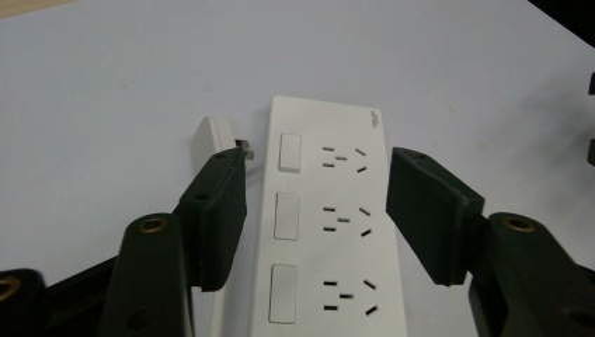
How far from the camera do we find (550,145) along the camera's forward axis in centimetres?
28.4

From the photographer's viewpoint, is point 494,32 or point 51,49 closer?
point 51,49

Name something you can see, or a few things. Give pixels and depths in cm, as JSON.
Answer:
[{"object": "white power strip", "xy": [330, 223], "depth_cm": 18.6}]

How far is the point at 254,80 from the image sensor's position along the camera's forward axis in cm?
26.0

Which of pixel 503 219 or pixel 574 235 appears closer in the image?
pixel 503 219

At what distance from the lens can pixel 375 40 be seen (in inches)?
12.12

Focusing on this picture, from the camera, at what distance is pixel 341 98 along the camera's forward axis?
0.27m

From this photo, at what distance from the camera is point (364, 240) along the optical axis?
0.19 meters

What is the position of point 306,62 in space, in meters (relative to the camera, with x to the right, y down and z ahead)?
(0.008, -0.097, 0.279)

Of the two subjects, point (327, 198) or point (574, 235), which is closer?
point (327, 198)

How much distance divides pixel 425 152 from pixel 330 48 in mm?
132

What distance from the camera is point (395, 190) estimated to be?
0.351ft

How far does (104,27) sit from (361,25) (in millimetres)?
240

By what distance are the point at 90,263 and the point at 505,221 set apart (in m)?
0.21

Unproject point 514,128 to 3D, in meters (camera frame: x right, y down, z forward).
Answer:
(0.205, -0.038, 0.286)

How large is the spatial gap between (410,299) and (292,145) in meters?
0.13

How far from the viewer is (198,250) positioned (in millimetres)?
74

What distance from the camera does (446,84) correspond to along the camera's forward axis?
0.971 ft
